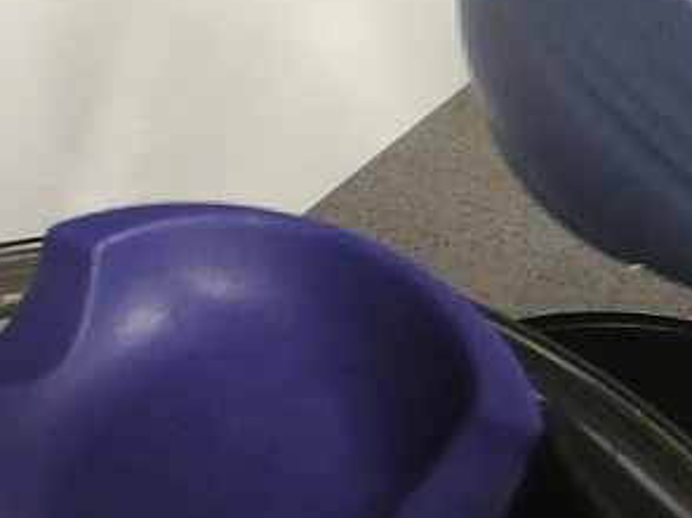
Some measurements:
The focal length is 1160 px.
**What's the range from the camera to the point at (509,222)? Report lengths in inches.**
Looks like 25.6 inches.

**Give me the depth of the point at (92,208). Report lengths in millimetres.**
Around 470 millimetres.

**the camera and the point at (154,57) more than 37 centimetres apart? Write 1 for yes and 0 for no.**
1

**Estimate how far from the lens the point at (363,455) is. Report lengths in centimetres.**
It's roughly 11.6 centimetres from the lens.

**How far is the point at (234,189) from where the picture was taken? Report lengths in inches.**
I'd estimate 22.3 inches.

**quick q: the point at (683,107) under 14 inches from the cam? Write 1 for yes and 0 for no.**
1

